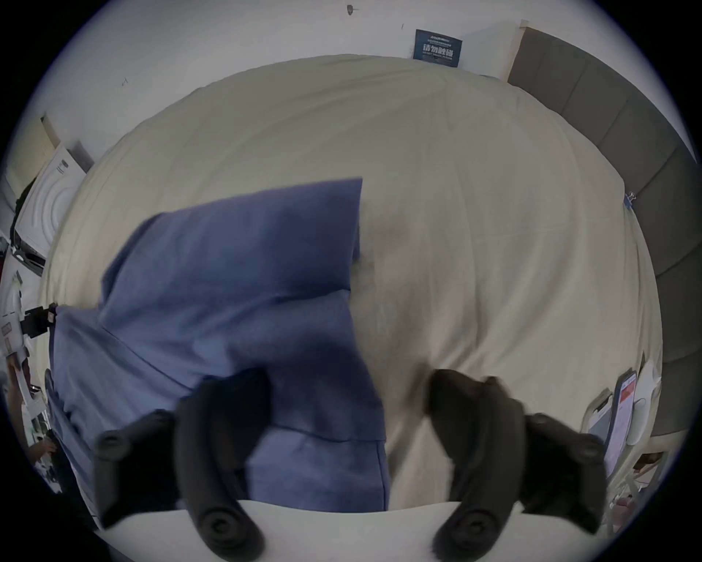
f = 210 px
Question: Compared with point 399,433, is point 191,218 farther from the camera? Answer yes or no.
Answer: Yes

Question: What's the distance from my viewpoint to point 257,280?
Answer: 11.7 centimeters or so.

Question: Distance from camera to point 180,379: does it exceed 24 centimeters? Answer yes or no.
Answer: No

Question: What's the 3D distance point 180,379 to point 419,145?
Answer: roughly 25.5 centimeters

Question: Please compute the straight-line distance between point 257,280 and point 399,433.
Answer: Around 11.6 centimeters, point to point.

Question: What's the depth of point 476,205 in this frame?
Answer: Depth: 12.5 centimeters.

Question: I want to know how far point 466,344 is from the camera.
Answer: Somewhere near 9.7 centimeters.

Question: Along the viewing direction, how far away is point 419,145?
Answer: About 14.7 centimeters from the camera.

